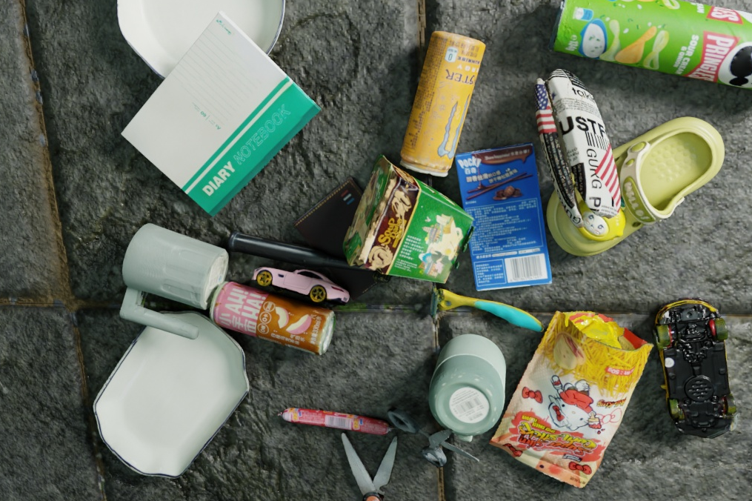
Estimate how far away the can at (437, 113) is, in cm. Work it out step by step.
Edges: (460, 34), (422, 173)
Real size ≈ 15.5 cm
Apparent size = √((460 − 422)² + (173 − 34)²) = 144 px
Focal length ≈ 680 px
Depth = focal length × real size ÷ apparent size = 680 × 15.5 ÷ 144 = 73.2 cm
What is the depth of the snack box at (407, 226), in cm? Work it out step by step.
Edges: (357, 206), (462, 251)
Real size ≈ 12.5 cm
Apparent size = √((462 − 357)² + (251 − 206)²) = 114 px
Depth = focal length × real size ÷ apparent size = 680 × 12.5 ÷ 114 = 74.6 cm
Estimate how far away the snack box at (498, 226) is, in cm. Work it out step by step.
Edges: (494, 148), (514, 287)
Real size ≈ 15.6 cm
Apparent size = √((514 − 494)² + (287 − 148)²) = 140 px
Depth = focal length × real size ÷ apparent size = 680 × 15.6 ÷ 140 = 75.8 cm
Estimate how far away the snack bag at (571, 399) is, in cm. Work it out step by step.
Edges: (613, 319), (537, 470)
Real size ≈ 19.3 cm
Apparent size = √((613 − 537)² + (470 − 319)²) = 169 px
Depth = focal length × real size ÷ apparent size = 680 × 19.3 ÷ 169 = 77.7 cm
